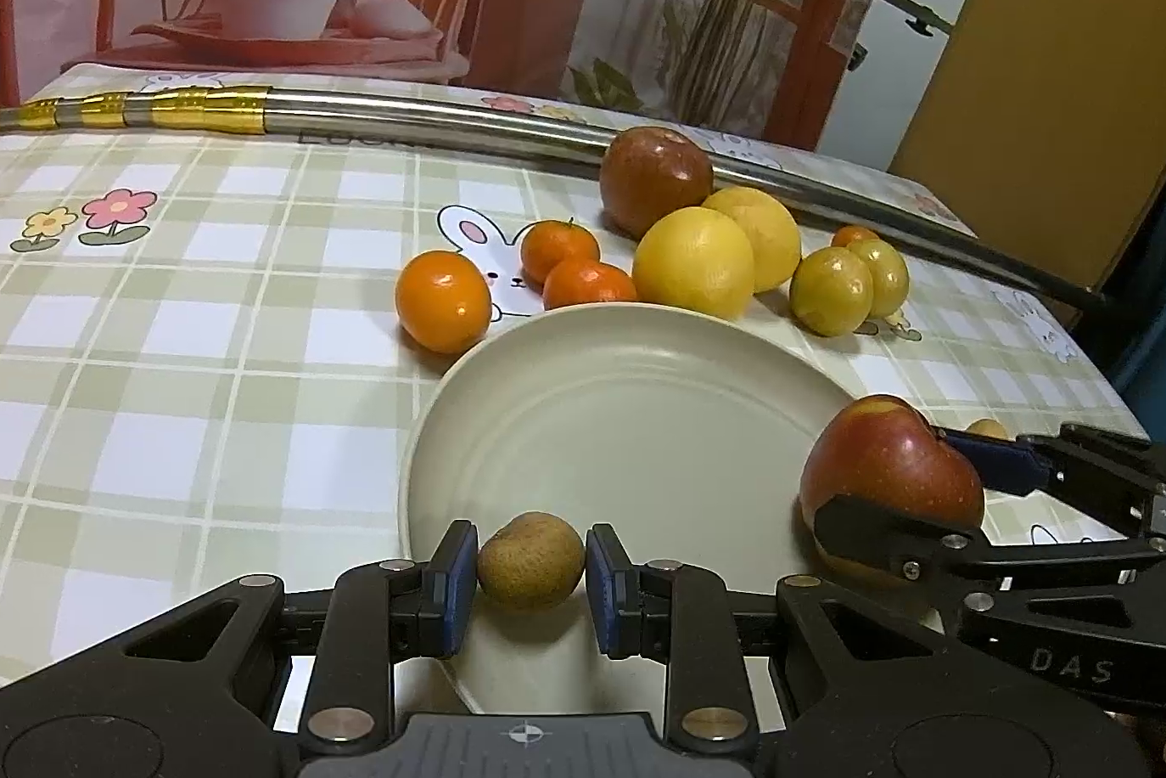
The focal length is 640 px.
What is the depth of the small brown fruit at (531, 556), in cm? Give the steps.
True size ≈ 2.4 cm
Endpoints: (531, 511), (531, 611)
Apparent size = 611 − 511 = 100 px
Distance = focal length × true size / apparent size = 640 × 2.4 / 100 = 15.4 cm
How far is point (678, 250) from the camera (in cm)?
25.6
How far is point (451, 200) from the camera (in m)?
0.33
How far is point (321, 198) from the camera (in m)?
0.30
